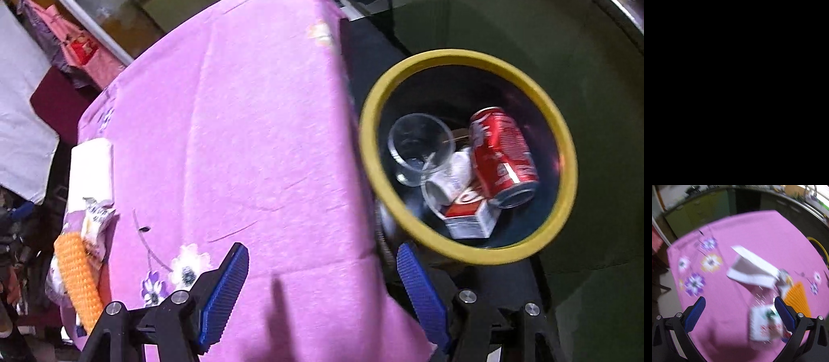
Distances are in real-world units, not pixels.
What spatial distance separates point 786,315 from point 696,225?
186.6cm

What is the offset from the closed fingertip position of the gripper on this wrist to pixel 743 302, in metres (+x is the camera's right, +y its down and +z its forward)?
(0.010, 0.035, 0.067)

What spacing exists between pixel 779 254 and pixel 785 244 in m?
0.065

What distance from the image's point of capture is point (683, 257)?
26.4 cm

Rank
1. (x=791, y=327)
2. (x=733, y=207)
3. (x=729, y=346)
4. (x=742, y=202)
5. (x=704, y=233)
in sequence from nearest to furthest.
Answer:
(x=791, y=327)
(x=729, y=346)
(x=704, y=233)
(x=742, y=202)
(x=733, y=207)

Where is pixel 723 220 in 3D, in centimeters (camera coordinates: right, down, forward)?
(-7.7, -23.5, 31.6)

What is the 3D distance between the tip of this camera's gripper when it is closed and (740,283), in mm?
89

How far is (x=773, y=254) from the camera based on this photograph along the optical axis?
0.256 metres

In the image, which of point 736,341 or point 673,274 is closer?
point 736,341

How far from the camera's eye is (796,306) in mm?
124

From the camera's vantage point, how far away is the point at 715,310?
188 mm

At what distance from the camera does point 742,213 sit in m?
1.254

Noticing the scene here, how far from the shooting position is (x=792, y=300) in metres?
0.130

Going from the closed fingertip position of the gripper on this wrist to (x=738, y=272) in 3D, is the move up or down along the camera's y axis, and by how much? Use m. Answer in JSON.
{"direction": "up", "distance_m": 0.038}

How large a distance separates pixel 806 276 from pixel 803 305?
0.484ft

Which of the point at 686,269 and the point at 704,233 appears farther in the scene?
the point at 704,233

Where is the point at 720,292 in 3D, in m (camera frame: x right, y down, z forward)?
(-0.052, 0.050, 0.208)

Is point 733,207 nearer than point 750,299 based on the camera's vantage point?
No

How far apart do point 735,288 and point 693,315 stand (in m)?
0.147

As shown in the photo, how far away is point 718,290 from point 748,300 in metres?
0.081

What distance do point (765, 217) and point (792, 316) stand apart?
445 millimetres

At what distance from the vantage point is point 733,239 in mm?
288

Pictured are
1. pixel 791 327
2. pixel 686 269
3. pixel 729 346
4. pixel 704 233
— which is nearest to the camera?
pixel 791 327

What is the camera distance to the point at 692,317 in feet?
0.224

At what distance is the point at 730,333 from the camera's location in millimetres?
163

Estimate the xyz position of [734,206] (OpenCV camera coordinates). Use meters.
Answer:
(-0.113, -1.321, 1.251)

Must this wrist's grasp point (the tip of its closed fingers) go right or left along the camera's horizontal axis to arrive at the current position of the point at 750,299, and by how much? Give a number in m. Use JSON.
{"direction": "right", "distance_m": 0.027}
